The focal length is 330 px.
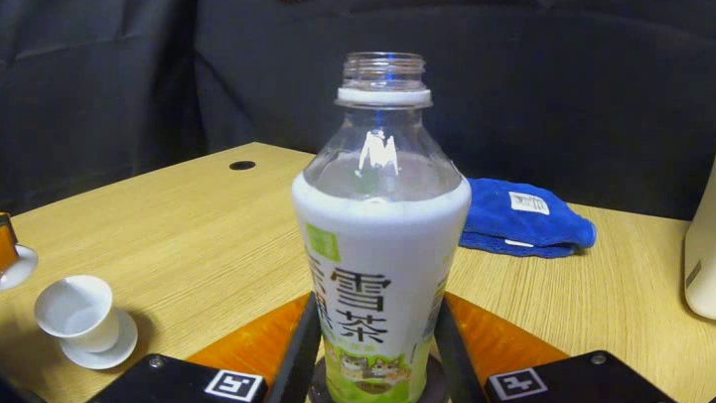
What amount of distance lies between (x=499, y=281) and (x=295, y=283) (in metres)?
0.19

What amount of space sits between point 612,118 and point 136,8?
3.626 feet

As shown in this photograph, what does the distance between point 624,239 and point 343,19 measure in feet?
1.82

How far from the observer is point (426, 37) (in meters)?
0.37

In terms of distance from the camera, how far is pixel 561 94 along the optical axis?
29.9cm

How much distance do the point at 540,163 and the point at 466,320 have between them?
335mm

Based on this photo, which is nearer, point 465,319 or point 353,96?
point 353,96

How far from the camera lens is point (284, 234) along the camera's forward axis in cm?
37.4

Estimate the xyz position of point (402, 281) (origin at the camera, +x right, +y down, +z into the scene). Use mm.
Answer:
(12, 25, 86)

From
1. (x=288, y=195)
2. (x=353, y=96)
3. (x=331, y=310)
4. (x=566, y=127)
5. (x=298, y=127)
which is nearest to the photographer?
(x=353, y=96)

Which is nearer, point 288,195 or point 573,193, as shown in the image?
point 573,193

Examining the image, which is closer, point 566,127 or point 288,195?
point 566,127

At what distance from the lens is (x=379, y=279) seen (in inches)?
3.33

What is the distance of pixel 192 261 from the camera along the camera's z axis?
318mm

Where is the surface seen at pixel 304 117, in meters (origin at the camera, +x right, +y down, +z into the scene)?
(-0.107, -0.185, 0.605)

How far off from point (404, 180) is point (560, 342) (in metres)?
0.23

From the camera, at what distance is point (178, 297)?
26.1 cm

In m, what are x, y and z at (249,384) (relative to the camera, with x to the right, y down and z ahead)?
(-0.030, 0.058, 0.071)

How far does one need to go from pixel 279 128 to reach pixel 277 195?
0.26m

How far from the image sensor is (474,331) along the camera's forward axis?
0.340ft

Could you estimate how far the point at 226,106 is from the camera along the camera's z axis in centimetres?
78.2

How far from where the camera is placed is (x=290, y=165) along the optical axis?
0.61m

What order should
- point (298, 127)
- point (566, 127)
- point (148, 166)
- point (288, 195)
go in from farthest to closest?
point (148, 166)
point (298, 127)
point (288, 195)
point (566, 127)
